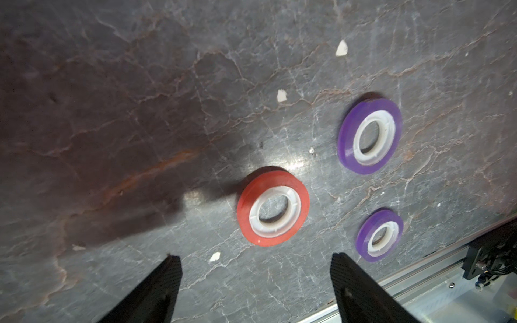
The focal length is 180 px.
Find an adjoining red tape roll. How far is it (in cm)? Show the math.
Location: (277, 182)
Endpoints: (247, 239), (296, 178)
Size in the image = √((296 − 247)² + (239 − 178)²) = 78 px
Physical size ≈ 5.3 cm
Depth = focal length × physical size ÷ size in the image = 180 × 5.3 ÷ 78 = 12.2 cm
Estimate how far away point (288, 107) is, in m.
0.116
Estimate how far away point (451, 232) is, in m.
0.241
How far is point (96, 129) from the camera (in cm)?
8.9
